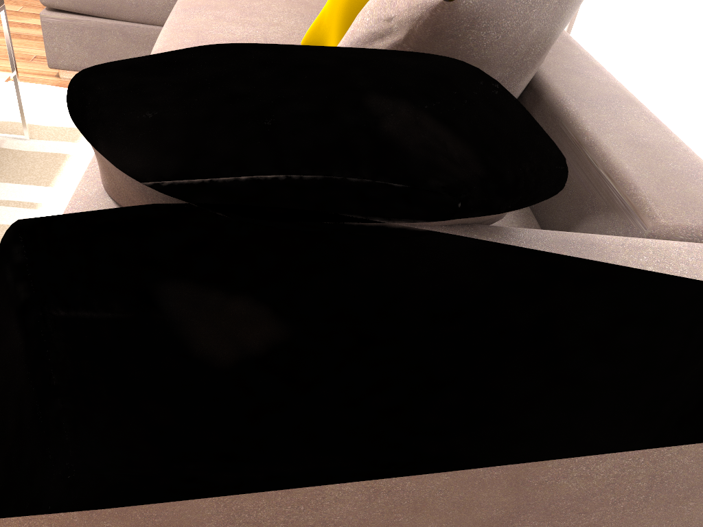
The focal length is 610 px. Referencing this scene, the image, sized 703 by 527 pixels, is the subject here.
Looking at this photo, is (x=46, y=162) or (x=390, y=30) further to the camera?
(x=46, y=162)

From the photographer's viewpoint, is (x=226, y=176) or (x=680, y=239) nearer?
(x=680, y=239)

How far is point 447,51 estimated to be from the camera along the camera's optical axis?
1.04m

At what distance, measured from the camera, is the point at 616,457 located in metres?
0.87

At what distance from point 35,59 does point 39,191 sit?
1.21 meters

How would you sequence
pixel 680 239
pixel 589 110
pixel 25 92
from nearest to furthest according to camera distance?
pixel 680 239 → pixel 589 110 → pixel 25 92

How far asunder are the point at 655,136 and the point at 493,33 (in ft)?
1.54

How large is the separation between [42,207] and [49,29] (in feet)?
3.54

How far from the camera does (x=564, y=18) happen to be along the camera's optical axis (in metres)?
1.21

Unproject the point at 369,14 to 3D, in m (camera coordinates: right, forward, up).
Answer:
(0.03, 1.11, 0.45)

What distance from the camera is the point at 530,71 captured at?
1.32 m

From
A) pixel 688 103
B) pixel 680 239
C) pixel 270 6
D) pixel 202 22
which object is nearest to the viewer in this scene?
pixel 680 239

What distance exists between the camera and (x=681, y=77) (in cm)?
170

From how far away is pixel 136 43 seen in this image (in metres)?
2.70

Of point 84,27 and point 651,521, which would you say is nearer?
point 651,521

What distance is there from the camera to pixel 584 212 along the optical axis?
119 centimetres

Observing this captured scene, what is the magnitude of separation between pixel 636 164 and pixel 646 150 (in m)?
0.08

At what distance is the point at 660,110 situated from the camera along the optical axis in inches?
70.3

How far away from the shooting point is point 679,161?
46.8 inches

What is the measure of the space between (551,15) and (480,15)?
0.87 ft

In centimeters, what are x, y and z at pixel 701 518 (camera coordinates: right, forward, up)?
(58, 101, -42)

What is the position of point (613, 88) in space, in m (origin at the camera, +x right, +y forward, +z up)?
(0.64, 1.48, 0.43)

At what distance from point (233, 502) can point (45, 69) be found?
105 inches
